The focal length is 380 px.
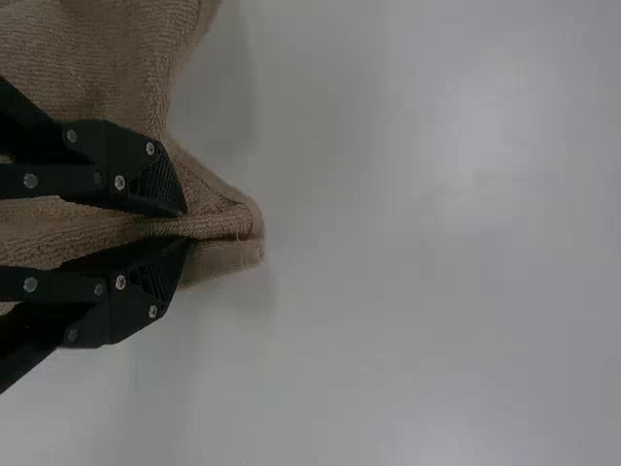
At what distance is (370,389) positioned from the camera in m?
0.208

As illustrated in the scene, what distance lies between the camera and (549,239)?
26.9cm

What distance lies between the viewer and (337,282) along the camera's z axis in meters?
0.217

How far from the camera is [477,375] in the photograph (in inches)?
8.98

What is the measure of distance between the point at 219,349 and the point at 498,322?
17.1 centimetres

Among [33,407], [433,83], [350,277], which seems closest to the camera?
[33,407]

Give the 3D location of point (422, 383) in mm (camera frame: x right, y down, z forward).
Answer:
(61, 88, 217)

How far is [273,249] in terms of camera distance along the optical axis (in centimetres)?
21.0

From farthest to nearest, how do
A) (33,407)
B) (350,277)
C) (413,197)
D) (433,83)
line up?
(433,83), (413,197), (350,277), (33,407)

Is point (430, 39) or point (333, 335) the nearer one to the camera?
point (333, 335)

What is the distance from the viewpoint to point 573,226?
0.914 feet

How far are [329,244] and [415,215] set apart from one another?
0.063 m

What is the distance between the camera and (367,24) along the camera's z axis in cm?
27.0

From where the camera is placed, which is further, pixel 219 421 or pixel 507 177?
pixel 507 177

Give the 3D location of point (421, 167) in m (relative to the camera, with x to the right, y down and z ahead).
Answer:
(0.071, -0.042, 0.253)

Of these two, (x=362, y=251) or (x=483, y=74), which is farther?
(x=483, y=74)

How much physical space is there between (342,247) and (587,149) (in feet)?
0.755

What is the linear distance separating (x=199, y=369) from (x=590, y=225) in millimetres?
289

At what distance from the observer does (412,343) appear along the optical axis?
222 millimetres

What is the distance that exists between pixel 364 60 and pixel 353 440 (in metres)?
0.236

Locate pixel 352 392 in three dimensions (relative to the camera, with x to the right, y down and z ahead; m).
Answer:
(0.020, 0.087, 0.205)

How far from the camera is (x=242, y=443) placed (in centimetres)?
18.4

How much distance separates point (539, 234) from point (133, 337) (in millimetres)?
265
